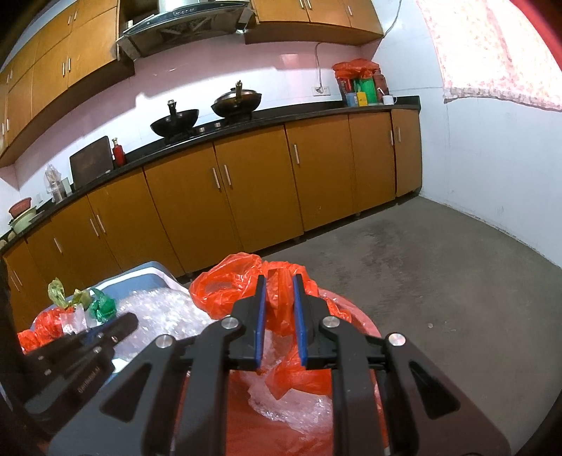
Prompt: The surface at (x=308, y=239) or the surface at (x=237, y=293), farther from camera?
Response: Of the surface at (x=308, y=239) and the surface at (x=237, y=293), the camera is farther from the surface at (x=308, y=239).

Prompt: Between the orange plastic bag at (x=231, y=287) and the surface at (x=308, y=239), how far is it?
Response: A straight line from the surface at (x=308, y=239) to the orange plastic bag at (x=231, y=287) would be 123.8 centimeters long.

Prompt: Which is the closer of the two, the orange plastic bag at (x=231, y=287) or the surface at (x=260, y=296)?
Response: Between the orange plastic bag at (x=231, y=287) and the surface at (x=260, y=296), the one closer to the camera is the surface at (x=260, y=296).

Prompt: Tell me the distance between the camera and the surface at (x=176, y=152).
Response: The distance between the lens and the surface at (x=176, y=152) is 90.4 centimeters.

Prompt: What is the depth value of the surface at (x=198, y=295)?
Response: From the lens, the surface at (x=198, y=295) is about 12.8 centimeters away.

